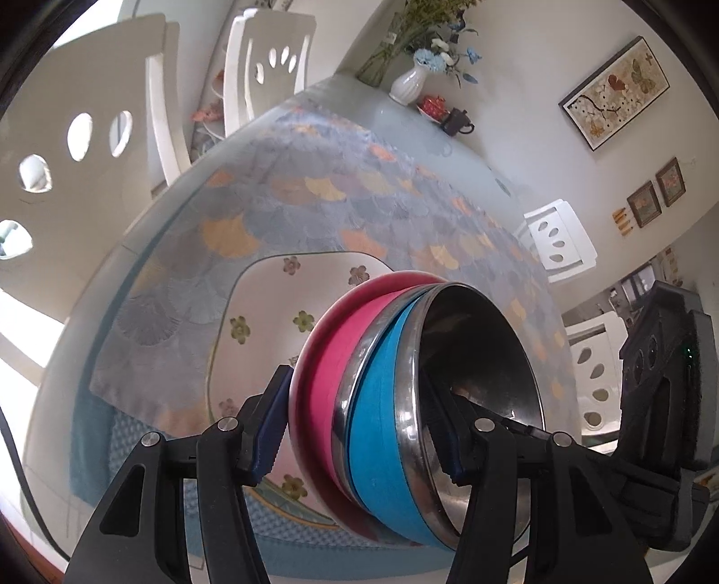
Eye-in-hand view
> I need to know if pixel (522, 338) is closer than 18 cm to the camera. (Y/N)
N.
> What's the range from the camera to pixel (125, 318) (cm)? Tell me briefly.
Relative to the camera, pixel (125, 318) sits at a depth of 15.0 cm.
> Give the depth of pixel (203, 284) relative to the camera. I need it in cm. Tell me briefly.
Pixel (203, 284) appears at a camera distance of 19.6 cm.
